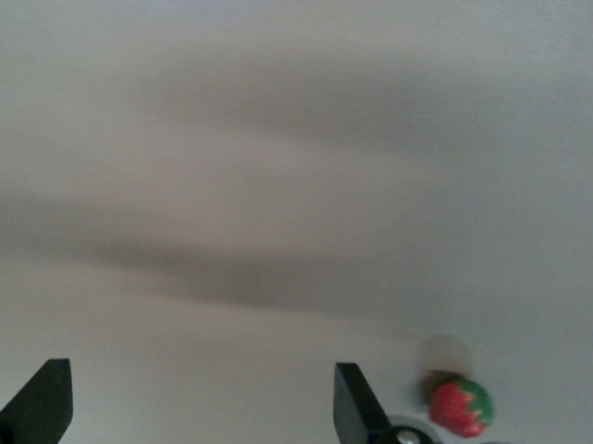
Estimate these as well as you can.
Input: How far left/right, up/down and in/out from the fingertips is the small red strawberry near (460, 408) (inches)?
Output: right 5.5, down 2.6, forward 3.3
